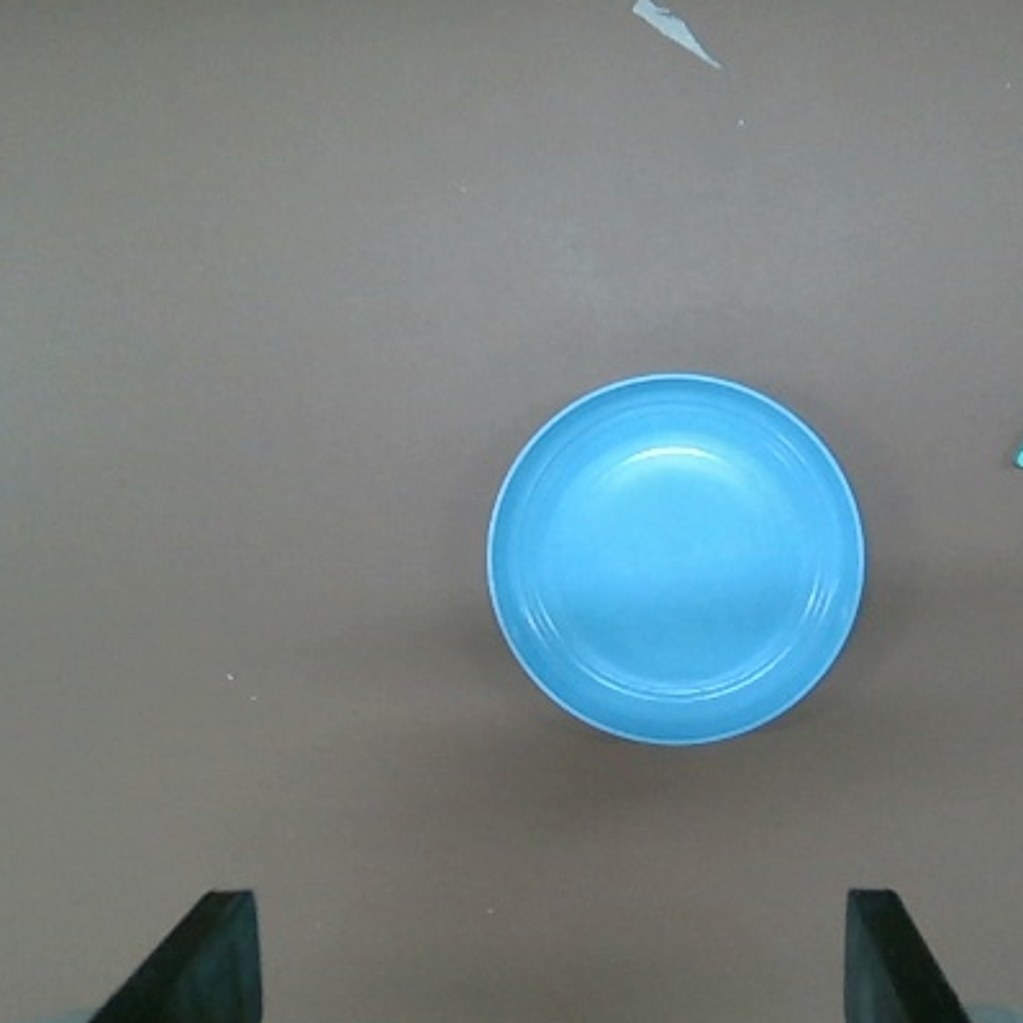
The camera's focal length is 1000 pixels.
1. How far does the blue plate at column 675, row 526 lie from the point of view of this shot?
It's 21.2 inches away.
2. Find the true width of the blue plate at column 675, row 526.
Probably around 7.8 inches.
